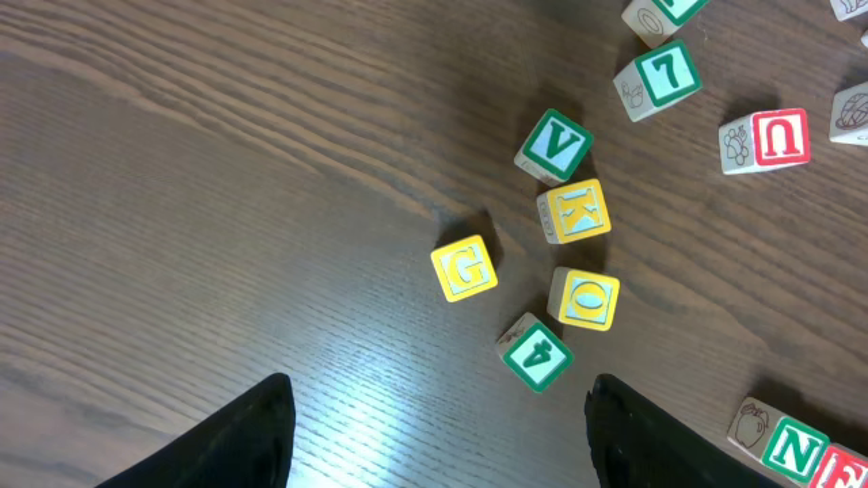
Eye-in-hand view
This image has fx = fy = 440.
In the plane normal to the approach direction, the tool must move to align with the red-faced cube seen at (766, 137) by 181 millimeters to the right and 20 millimeters up.
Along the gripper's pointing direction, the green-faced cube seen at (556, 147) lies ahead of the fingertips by 169 millimeters.
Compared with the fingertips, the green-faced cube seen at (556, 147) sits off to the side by 66 millimeters to the right.
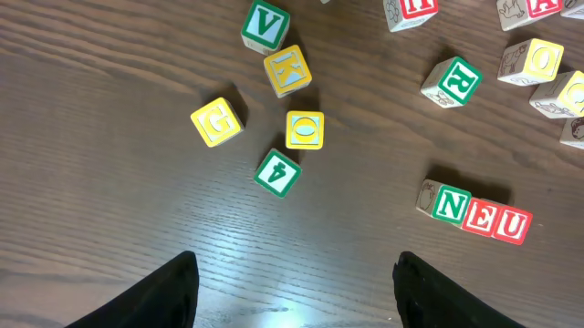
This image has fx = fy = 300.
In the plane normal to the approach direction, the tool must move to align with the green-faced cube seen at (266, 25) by 20 millimeters to the left and 68 millimeters up.
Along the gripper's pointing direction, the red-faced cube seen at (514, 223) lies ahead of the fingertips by 138 millimeters.
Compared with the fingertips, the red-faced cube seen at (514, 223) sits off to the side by 194 millimeters to the right.
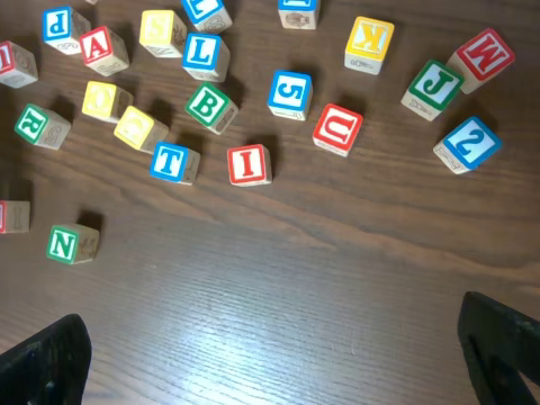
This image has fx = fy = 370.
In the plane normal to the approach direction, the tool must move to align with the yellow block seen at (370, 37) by 83 millimeters to the right and 69 millimeters up.
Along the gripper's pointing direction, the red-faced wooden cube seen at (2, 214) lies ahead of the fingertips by 234 millimeters.
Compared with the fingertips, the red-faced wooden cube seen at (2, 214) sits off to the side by 247 millimeters to the left.
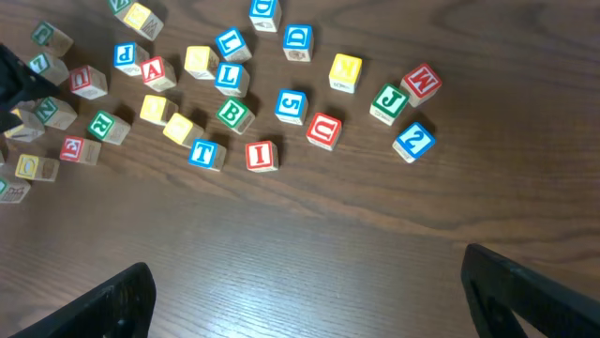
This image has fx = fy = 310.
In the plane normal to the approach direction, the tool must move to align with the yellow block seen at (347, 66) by 54 millimeters to the right and 33 millimeters up.
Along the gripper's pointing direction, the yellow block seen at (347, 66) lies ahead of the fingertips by 281 millimeters.
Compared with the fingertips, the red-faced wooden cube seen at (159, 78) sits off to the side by 171 millimeters to the left.
